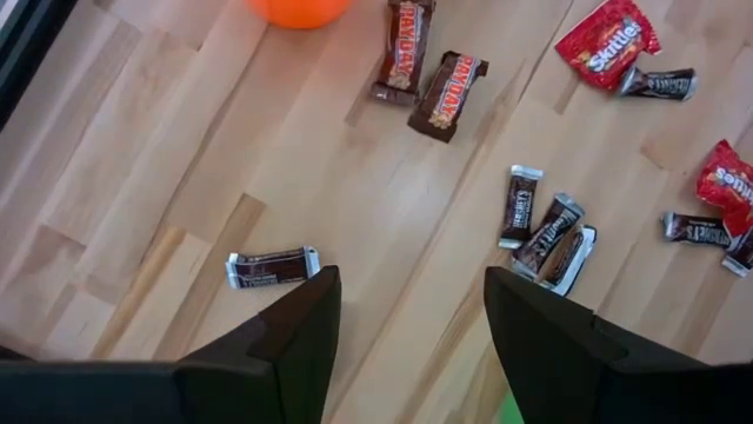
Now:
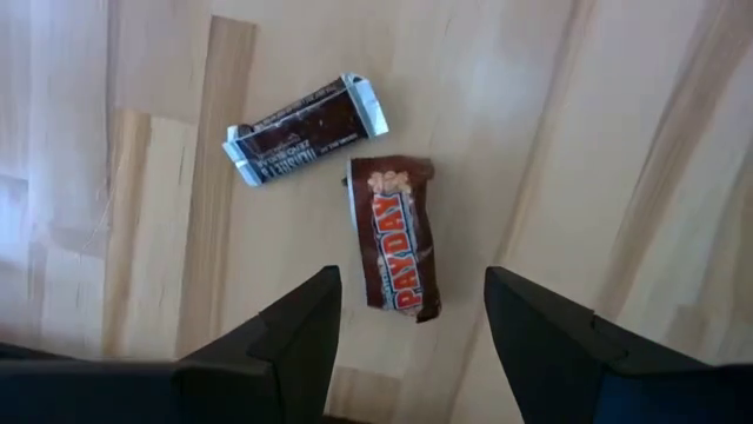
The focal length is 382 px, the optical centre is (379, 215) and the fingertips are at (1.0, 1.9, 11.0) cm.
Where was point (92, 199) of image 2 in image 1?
[126, 267]
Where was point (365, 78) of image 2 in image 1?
[316, 251]
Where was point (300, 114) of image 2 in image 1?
[276, 261]
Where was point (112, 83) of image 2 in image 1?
[170, 207]
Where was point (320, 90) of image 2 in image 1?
[291, 251]
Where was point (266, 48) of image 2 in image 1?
[267, 218]
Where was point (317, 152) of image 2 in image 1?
[278, 281]
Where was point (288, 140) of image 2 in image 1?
[265, 272]
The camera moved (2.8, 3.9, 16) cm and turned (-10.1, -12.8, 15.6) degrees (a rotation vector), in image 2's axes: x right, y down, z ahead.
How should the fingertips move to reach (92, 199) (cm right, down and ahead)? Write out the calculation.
Match in image 1: (126, 267)
Lens distortion: small
Without the rotation = (126, 267) rotated by (10.1, 12.8, -15.6) degrees = (249, 245)
Parallax in x = 249 − 92 = 157 px
Pixels from centre = 249 − 379 = -130 px
Depth = (focal length × move right − pixels from centre × move ahead) ÷ parallax = (382 × 2.8 − (-130) × 16) ÷ 157 = (1069.6 − (-2080)) ÷ 157 = 3149.6 ÷ 157 = 20.1 cm
Right of the camera ≈ -15.3 cm
Down from the camera ≈ -0.9 cm
From the fingertips = (right, down, depth) − fingertips = (-15.3, -0.9, 20.1) − (1.0, 1.9, 11.0) = (-16.3, -2.8, 9.1) cm
Would closing now pinch that exact spot? no
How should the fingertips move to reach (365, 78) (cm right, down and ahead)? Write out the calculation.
Match in image 1: (316, 251)
Lens distortion: small
Without the rotation = (316, 251) rotated by (10.1, 12.8, -15.6) degrees = (404, 188)
Parallax in y = 188 − 78 = 110 px
Pixels from centre = 188 − 215 = -27 px
Depth = (focal length × move down − pixels from centre × move ahead) ÷ parallax = (382 × 3.9 − (-27) × 16) ÷ 110 = (1489.8 − (-432)) ÷ 110 = 1921.8 ÷ 110 = 17.5 cm
Right of the camera = (x − centre x) × depth ÷ focal length = (365 − 379) × 17.5 ÷ 382 = -0.6 cm
Down from the camera = (y − centre y) × depth ÷ focal length = (78 − 215) × 17.5 ÷ 382 = -6.3 cm
From the fingertips = (right, down, depth) − fingertips = (-0.6, -6.3, 17.5) − (1.0, 1.9, 11.0) = (-1.6, -8.2, 6.5) cm
Would closing now pinch that exact spot? no
